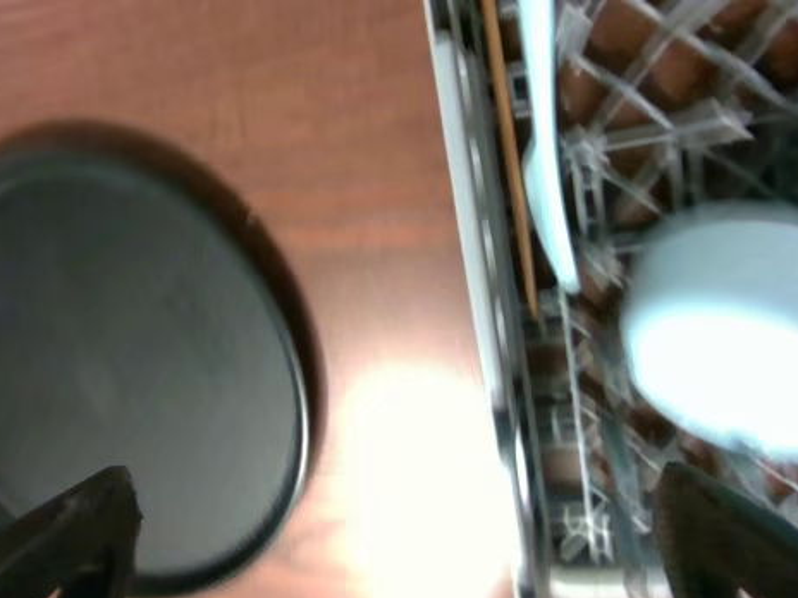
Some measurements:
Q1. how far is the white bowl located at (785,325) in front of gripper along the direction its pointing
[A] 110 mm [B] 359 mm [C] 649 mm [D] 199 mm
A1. [A]

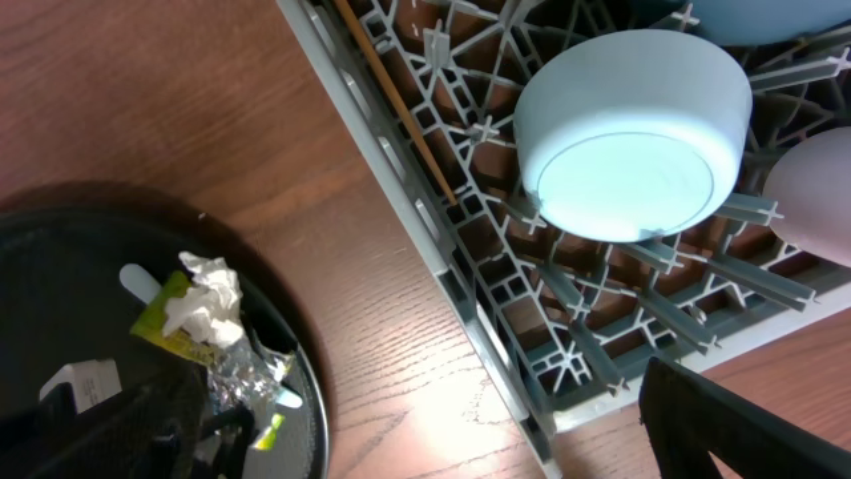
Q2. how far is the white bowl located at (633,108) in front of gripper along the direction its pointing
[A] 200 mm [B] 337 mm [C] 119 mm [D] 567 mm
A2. [C]

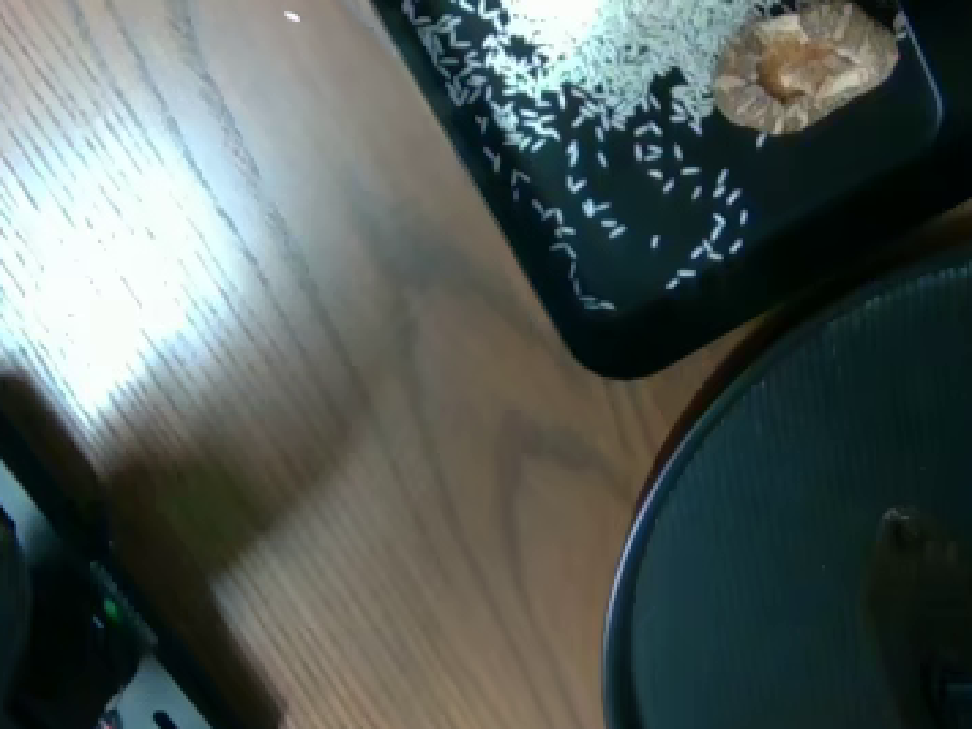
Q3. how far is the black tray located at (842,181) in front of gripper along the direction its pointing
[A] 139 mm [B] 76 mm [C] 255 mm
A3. [C]

